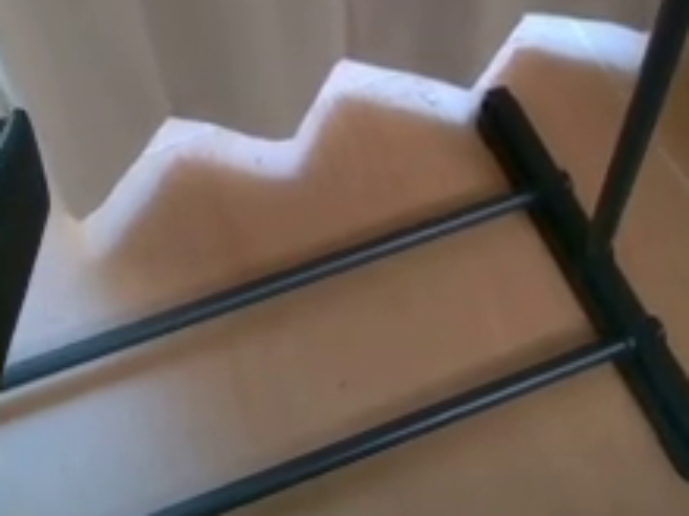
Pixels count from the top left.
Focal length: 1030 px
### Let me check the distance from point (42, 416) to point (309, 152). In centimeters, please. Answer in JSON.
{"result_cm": 36.0}

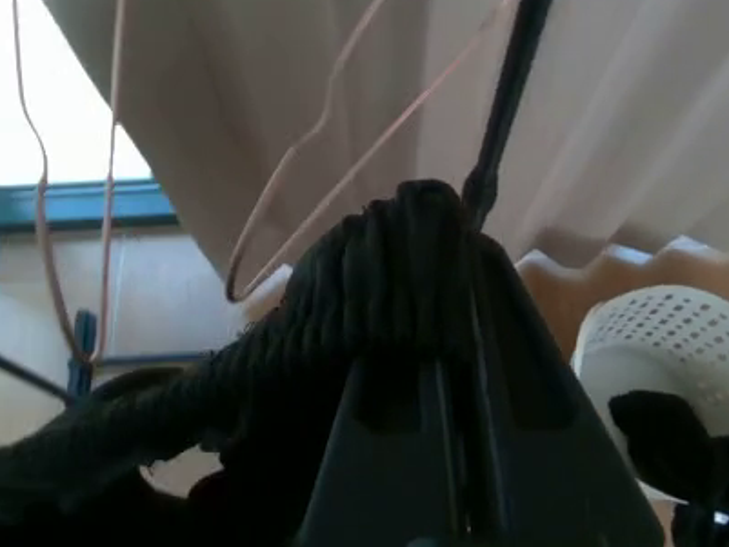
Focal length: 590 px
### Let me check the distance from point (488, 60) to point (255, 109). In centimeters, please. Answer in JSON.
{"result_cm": 33.1}

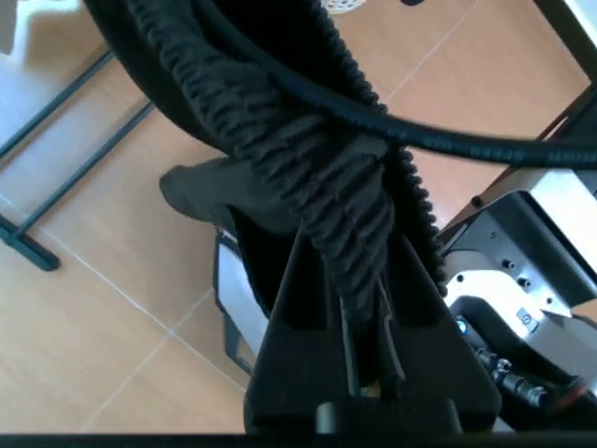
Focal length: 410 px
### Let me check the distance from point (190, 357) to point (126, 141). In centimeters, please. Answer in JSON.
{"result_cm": 65.4}

